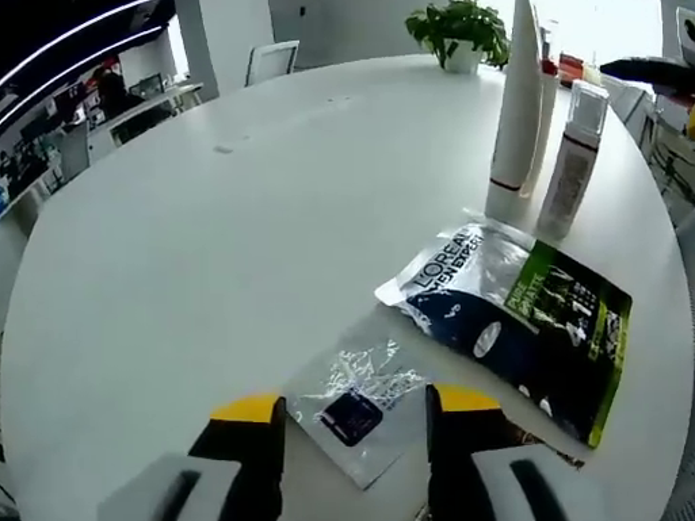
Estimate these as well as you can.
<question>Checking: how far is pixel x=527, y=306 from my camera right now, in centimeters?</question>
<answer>approximately 14 centimeters</answer>
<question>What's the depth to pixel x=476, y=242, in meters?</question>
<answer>approximately 0.18 meters</answer>
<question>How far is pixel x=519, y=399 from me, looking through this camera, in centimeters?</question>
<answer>approximately 11 centimeters</answer>
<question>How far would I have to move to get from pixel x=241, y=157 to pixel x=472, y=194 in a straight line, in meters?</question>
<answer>approximately 0.28 meters</answer>
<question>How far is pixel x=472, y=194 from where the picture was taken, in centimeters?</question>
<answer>approximately 23 centimeters</answer>
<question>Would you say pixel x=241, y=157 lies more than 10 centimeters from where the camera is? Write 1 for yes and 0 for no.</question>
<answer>1</answer>
